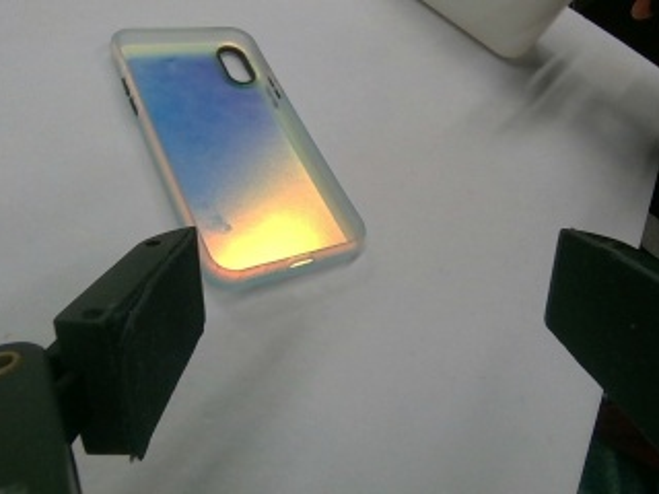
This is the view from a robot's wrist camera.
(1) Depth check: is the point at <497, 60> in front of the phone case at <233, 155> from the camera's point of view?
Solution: no
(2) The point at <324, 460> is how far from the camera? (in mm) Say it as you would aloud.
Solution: one hundred fifty-one millimetres
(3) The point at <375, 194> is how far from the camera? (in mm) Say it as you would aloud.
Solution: two hundred twenty-nine millimetres
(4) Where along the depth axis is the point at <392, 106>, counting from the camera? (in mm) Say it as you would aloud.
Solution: two hundred seventy-five millimetres
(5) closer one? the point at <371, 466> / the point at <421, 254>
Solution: the point at <371, 466>
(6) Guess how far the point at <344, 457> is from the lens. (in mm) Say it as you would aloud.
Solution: one hundred fifty-four millimetres
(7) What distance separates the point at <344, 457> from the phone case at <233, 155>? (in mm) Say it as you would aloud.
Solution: one hundred thirty-nine millimetres
